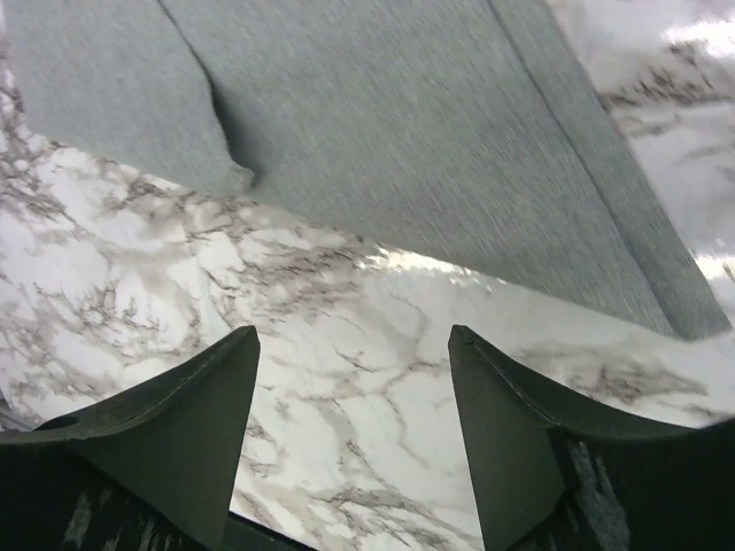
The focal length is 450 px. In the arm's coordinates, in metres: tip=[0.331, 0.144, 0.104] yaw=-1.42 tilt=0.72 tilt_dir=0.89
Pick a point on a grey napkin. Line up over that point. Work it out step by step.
Grey napkin: at (440, 129)
Where the gripper would land: (449, 262)
Offset right in the picture: about -0.007 m
Offset up in the picture: about 0.062 m
Picture right, in the arm's axes = (cos(yaw), sin(yaw)) = (cos(-1.42), sin(-1.42)) = (0.150, -0.989)
Picture up, in the arm's axes = (-sin(yaw), cos(yaw)) = (0.989, 0.150)
Move = offset right * picture right + offset up * picture up = -0.007 * (0.150, -0.989) + 0.062 * (0.989, 0.150) = (0.060, 0.016) m
Target = tip + move = (0.331, 0.144) + (0.060, 0.016) = (0.391, 0.160) m
Length of the move = sqrt(0.060^2 + 0.016^2) = 0.062 m
Lined up to begin with (within 0.02 m)? 0.062 >= 0.02, so no
